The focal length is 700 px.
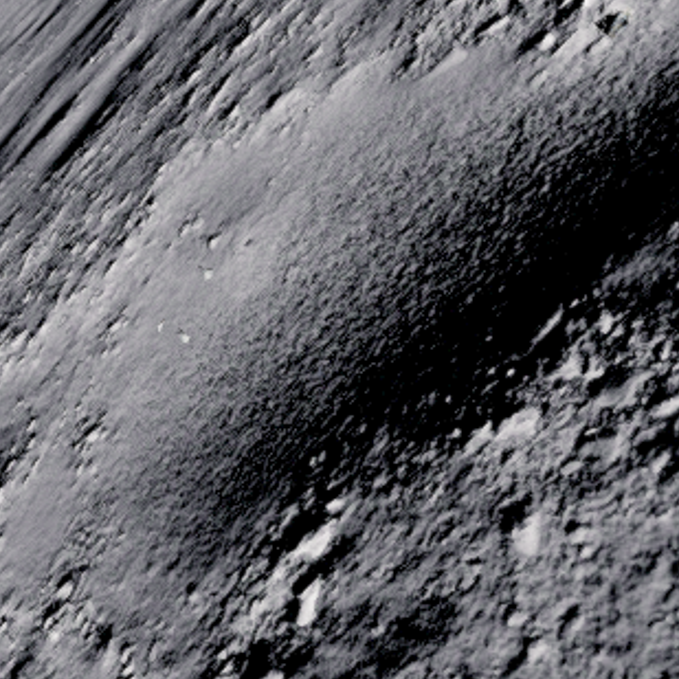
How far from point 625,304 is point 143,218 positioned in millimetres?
1663

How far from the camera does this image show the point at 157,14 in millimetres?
4173

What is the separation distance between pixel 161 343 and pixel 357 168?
0.63 meters

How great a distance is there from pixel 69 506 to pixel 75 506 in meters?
0.03

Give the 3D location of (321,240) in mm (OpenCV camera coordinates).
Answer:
(-43, -206, 1482)

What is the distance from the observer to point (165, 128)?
2625 mm

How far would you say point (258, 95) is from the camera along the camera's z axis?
2.17 meters

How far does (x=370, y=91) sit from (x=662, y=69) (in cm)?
73

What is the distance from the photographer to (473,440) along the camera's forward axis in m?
0.97

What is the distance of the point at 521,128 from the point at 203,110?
58.7 inches

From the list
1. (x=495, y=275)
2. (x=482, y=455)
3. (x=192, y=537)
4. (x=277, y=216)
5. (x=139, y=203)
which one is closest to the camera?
(x=482, y=455)

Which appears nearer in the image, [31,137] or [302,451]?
[302,451]

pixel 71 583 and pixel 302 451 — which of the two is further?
pixel 71 583

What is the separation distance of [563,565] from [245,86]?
6.34ft

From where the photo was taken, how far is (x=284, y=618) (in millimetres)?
1010

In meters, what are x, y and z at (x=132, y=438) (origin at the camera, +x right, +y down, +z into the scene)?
(-0.47, 0.22, 1.55)

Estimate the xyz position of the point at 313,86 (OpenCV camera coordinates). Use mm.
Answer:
(-79, -683, 1920)

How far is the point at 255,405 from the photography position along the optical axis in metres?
1.32

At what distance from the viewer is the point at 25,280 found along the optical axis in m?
2.72

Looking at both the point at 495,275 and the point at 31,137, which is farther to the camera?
the point at 31,137

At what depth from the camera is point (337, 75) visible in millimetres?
1857

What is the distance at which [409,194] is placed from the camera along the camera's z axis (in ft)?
4.49

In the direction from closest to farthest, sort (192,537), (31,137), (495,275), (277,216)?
1. (495,275)
2. (192,537)
3. (277,216)
4. (31,137)
